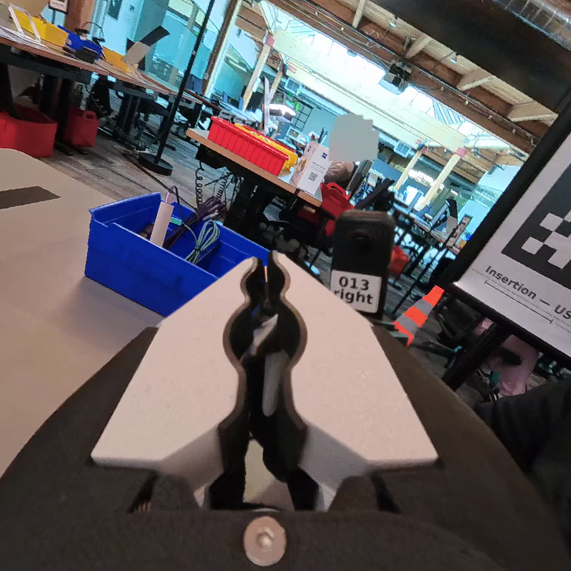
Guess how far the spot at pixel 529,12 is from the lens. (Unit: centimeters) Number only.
317.8

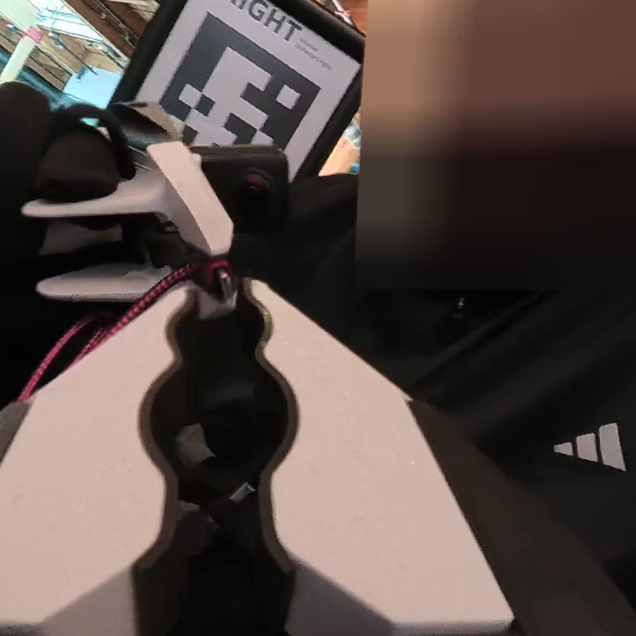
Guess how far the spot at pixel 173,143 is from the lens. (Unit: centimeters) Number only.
20.0

